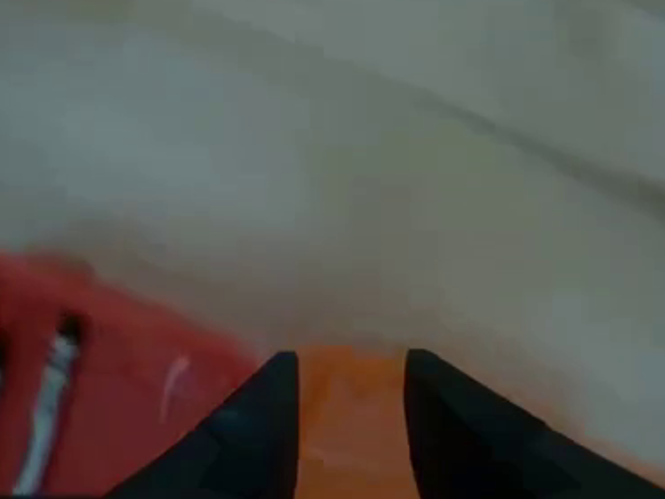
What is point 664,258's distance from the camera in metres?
0.179

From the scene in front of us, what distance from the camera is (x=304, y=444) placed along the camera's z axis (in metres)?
0.192

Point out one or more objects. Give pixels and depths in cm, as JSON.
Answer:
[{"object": "orange basket", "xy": [347, 464], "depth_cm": 19.2}]

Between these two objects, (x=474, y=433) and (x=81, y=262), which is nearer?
(x=474, y=433)

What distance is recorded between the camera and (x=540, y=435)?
7.1 centimetres

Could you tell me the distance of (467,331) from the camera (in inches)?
7.29

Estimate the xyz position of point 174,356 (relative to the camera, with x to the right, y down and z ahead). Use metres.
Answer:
(-0.054, 0.036, 0.192)

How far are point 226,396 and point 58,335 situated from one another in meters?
0.060

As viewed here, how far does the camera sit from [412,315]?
186 mm

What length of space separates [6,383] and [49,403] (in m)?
0.019

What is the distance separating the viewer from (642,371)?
0.599 ft

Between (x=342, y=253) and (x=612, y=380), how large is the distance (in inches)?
3.64

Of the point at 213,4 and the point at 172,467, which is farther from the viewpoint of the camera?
the point at 213,4

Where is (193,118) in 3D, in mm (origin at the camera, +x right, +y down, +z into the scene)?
(-44, -41, 184)

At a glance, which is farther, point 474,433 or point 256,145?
point 256,145

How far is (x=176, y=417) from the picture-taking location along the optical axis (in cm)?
19.4

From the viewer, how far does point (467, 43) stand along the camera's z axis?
17.6 cm

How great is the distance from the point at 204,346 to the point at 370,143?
8.5 centimetres
